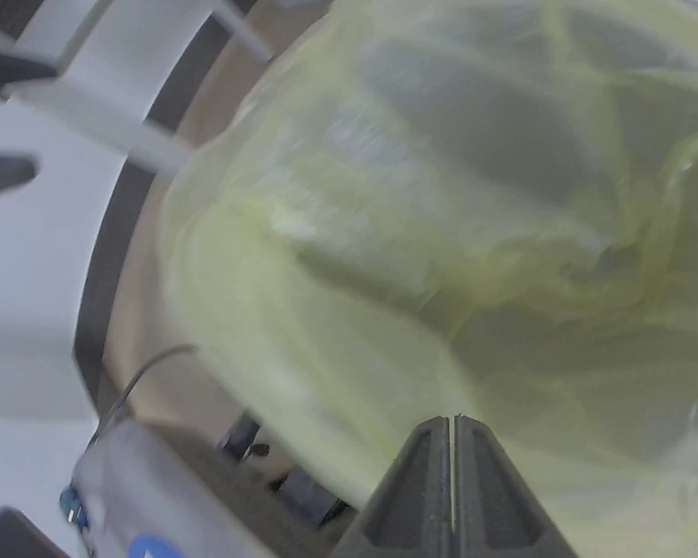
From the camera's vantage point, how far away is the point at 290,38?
2.129 ft

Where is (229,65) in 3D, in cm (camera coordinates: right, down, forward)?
(-35.3, -55.6, 78.1)

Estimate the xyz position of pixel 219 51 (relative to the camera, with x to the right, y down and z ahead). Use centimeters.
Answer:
(-41.8, -64.0, 82.9)

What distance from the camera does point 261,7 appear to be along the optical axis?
79.0 centimetres

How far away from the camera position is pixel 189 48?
2.512 feet

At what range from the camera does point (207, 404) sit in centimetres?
55.2

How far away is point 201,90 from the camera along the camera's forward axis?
32.93 inches

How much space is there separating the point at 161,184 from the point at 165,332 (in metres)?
0.410

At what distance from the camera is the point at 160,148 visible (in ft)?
0.900

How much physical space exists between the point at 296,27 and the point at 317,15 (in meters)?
0.058

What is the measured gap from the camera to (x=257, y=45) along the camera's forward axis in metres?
0.626

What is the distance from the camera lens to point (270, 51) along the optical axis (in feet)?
2.156

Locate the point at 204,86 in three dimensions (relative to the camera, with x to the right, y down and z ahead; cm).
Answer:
(-43.8, -52.3, 83.3)

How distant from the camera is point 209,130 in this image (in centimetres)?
74.2
